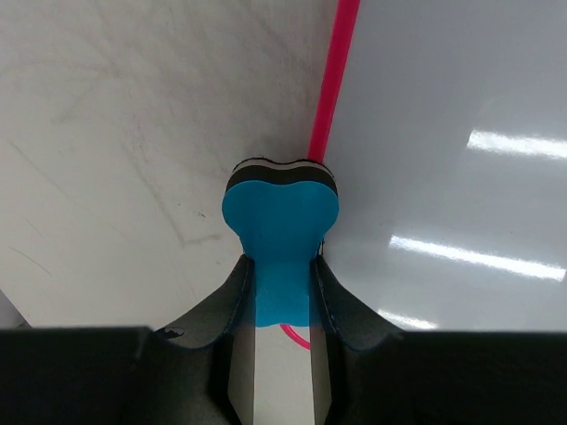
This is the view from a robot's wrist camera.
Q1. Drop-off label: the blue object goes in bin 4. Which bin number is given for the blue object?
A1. The blue object goes in bin 4.

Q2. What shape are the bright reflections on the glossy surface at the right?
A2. Long thin streaks

Q3. What's the distance from my viewpoint to the blue eraser at (279, 214), in cm? Just the number.
A3. 12.7

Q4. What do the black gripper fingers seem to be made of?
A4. Plastic or rubber

Q5. How far from the camera would you say the point at (305, 193) is, in cm? Just the number.
A5. 12.3

Q6. If I'm looking through this camera, how far away is the point at (341, 205), in cm? Just the number.
A6. 14.7

Q7. please estimate depth for the point at (312, 209)
Give it in cm. Just the number.
A7. 12.6

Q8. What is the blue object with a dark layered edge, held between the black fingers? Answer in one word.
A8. Eraser

